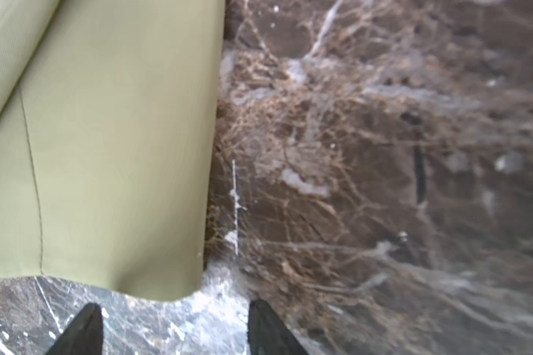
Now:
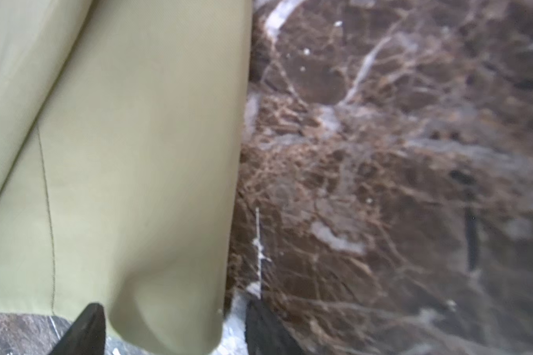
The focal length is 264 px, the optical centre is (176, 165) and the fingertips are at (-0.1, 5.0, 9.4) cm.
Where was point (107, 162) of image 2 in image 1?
[92, 122]
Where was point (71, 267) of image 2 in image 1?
[58, 228]
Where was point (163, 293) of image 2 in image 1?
[147, 247]
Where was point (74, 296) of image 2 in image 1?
[62, 255]
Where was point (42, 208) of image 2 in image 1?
[27, 172]
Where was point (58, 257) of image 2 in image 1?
[45, 219]
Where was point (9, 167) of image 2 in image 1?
out of view
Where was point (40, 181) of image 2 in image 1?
[24, 146]
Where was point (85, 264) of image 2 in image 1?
[72, 225]
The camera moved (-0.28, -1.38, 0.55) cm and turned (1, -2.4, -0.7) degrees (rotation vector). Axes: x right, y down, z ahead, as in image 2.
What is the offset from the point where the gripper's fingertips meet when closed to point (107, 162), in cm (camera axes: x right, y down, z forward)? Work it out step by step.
Same point in image 1: (92, 122)
Lens distortion: small, but non-square pixels can throw off triangulation
Estimated depth ≈ 10.4 cm
Right of the camera = (x − centre x) × depth ÷ focal length = (107 − 176) × 10.4 ÷ 264 = -2.7 cm
Down from the camera = (y − centre y) × depth ÷ focal length = (162 − 165) × 10.4 ÷ 264 = -0.1 cm
Offset = (right, down, depth) − fingertips = (-2.7, -0.1, 10.4) − (-0.1, 5.0, 9.4) = (-2.6, -5.1, 1.0) cm
Between the fingers? no
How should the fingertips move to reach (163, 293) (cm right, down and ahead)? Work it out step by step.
Same point in image 1: (147, 247)
Lens distortion: small
Without the rotation = (147, 247) rotated by (-1, 2.4, 0.7) degrees = (157, 251)
Parallax in y = 251 − 293 = -42 px
Pixels from centre = 251 − 165 = 86 px
Depth = (focal length × move down − pixels from centre × move ahead) ÷ parallax = (264 × (-1.38) − 86 × 0.55) ÷ (-42) = (-364.32 − 47.3) ÷ (-42) = -411.62 ÷ (-42) = 9.8 cm
Right of the camera ≈ -0.5 cm
Down from the camera ≈ 4.4 cm
Offset = (right, down, depth) − fingertips = (-0.5, 4.4, 9.8) − (-0.1, 5.0, 9.4) = (-0.4, -0.6, 0.4) cm
Between the fingers? maybe
